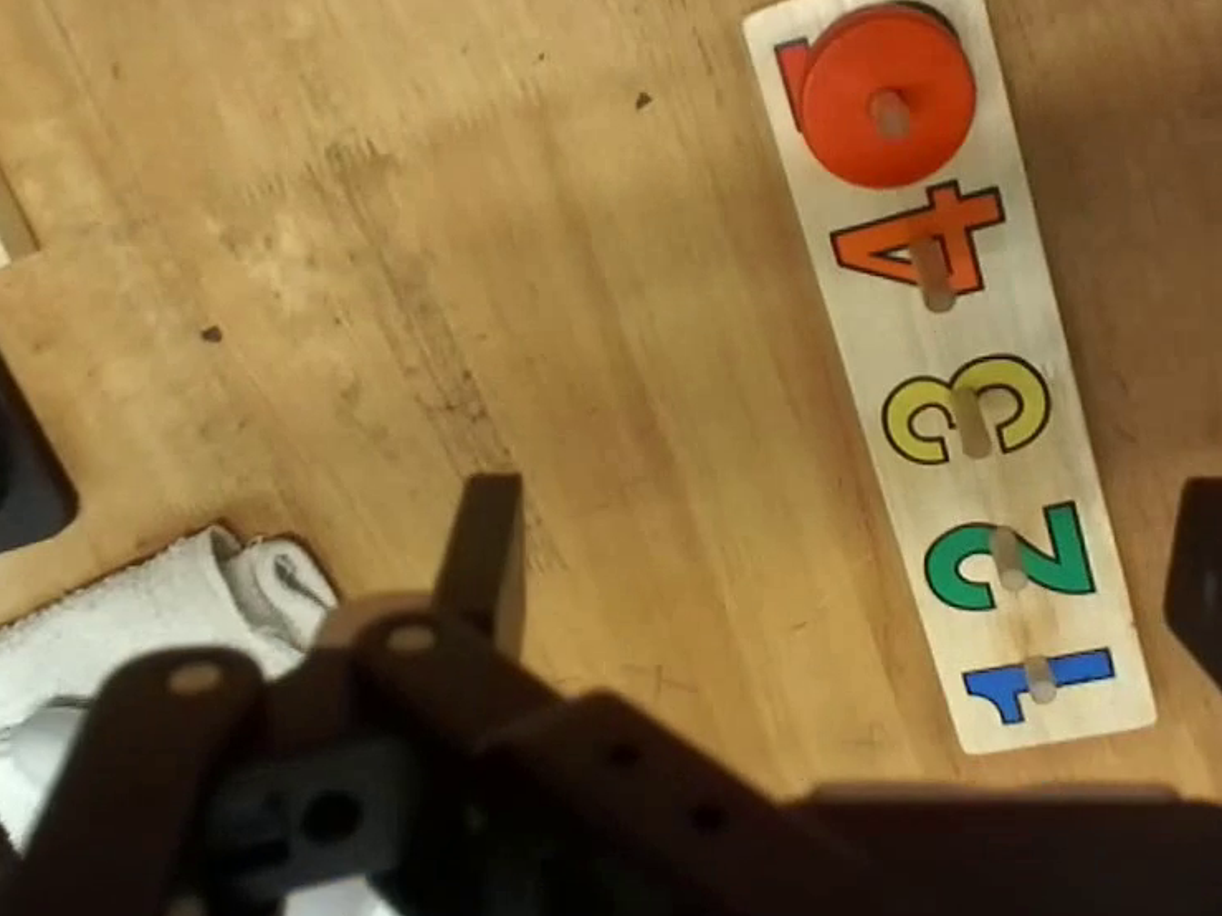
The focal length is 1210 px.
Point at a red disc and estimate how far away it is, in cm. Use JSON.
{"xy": [887, 101], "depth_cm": 28.9}
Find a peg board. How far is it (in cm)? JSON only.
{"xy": [1040, 635], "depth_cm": 33.7}
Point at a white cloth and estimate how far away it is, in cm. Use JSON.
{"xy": [225, 594], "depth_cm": 36.1}
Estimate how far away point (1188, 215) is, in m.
0.293
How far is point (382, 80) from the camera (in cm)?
31.4
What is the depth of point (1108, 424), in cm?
31.5
